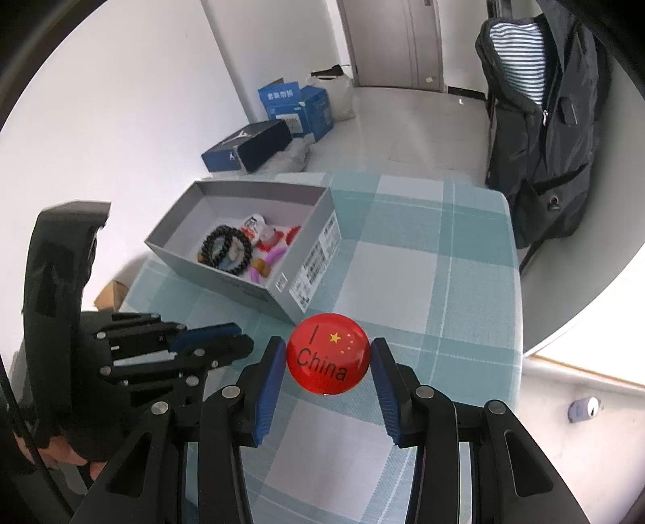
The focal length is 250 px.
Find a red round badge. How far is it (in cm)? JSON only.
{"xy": [327, 350], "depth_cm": 11.3}
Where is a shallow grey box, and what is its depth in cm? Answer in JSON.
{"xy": [209, 204], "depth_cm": 27.5}
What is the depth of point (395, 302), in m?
0.187
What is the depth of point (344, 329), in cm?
11.9
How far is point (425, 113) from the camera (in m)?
1.283
